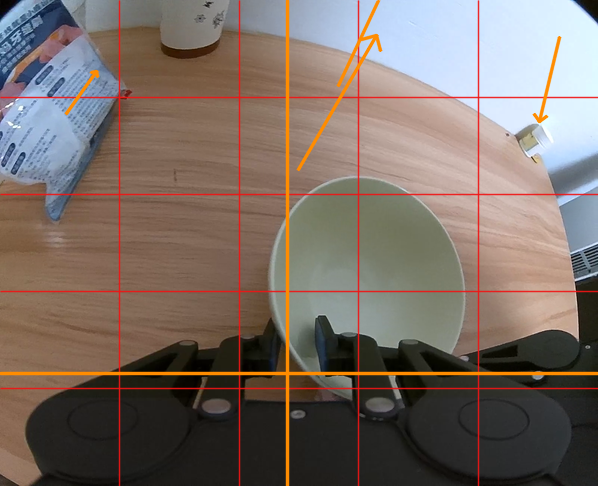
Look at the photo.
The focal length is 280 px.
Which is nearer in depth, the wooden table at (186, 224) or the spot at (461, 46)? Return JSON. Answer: {"value": "wooden table at (186, 224)"}
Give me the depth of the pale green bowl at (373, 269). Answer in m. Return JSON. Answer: {"value_m": 0.155}
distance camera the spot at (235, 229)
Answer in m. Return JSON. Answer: {"value_m": 0.181}
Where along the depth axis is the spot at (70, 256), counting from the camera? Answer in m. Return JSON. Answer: {"value_m": 0.141}
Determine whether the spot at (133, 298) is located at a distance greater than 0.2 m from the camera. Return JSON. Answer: {"value": false}
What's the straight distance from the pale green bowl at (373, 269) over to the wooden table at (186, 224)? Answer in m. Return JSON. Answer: {"value_m": 0.124}
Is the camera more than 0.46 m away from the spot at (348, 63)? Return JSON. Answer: {"value": false}
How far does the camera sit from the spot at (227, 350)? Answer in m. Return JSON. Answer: {"value_m": 0.086}
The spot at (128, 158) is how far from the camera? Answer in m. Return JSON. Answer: {"value_m": 0.171}
